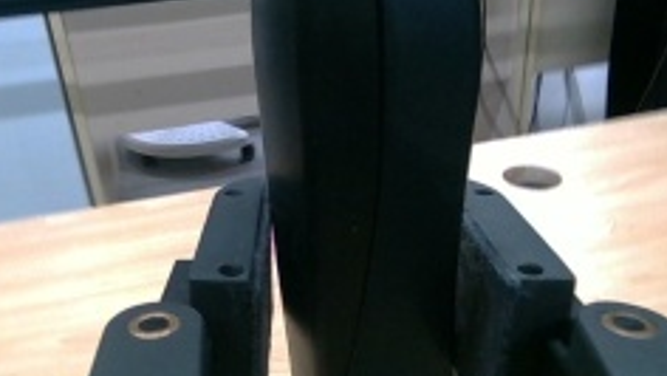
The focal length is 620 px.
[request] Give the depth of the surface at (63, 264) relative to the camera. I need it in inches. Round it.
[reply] 18 in
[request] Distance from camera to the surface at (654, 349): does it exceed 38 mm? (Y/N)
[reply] Y
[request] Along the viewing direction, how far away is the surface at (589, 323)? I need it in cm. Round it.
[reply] 7 cm
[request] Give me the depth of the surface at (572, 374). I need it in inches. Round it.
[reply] 3 in
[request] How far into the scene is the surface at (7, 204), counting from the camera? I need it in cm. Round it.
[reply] 140 cm
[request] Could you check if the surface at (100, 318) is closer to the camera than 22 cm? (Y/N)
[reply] N
